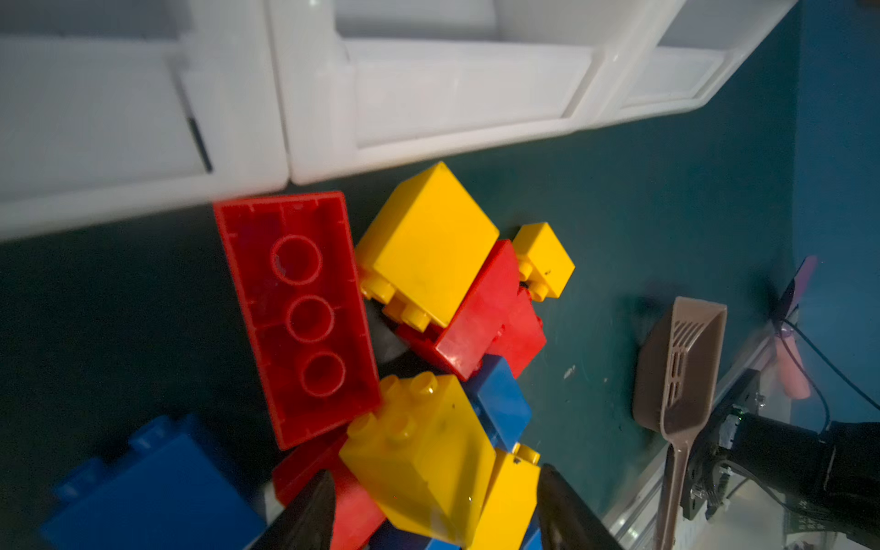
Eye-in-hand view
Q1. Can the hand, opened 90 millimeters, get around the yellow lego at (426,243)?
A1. Yes

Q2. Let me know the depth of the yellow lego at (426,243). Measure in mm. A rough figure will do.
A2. ~99 millimeters

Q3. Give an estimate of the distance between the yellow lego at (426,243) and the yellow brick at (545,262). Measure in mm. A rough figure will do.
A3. ~71 millimeters

